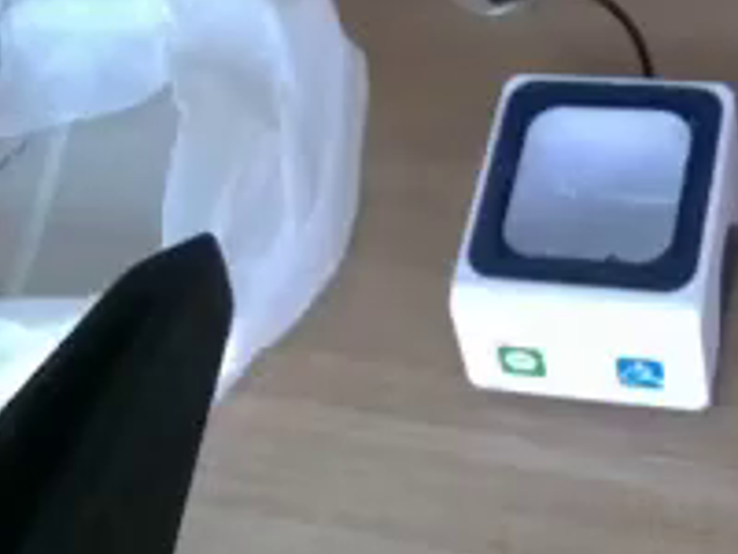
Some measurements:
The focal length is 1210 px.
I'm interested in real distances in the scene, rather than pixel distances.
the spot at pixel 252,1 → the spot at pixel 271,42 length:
2.5 centimetres
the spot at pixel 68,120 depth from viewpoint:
64.3 centimetres
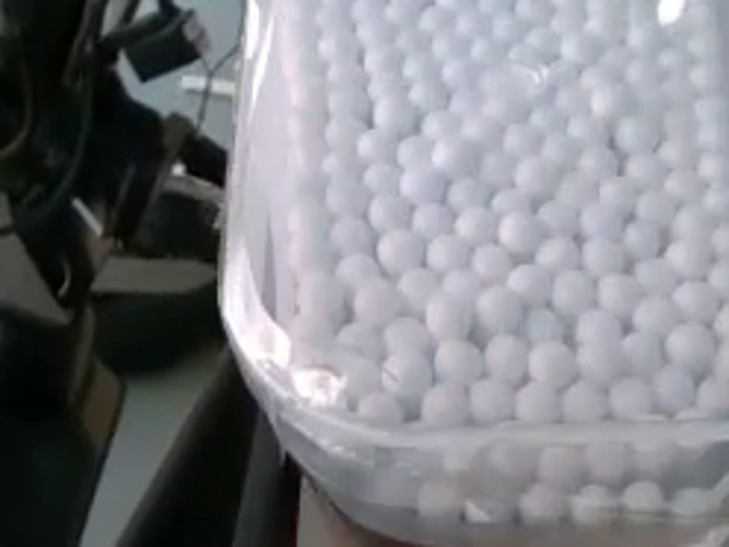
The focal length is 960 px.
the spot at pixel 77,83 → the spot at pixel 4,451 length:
23.8 centimetres
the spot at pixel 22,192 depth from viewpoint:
54.4 centimetres
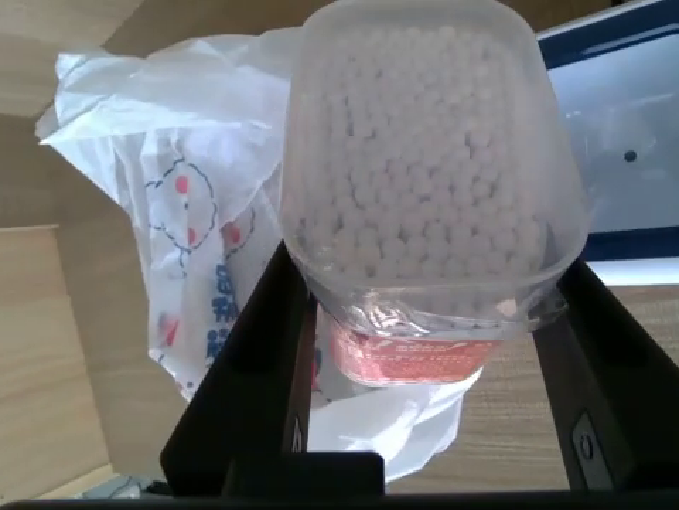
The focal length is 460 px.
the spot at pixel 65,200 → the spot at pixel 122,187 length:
29.9 centimetres
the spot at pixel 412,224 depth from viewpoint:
8.4 centimetres
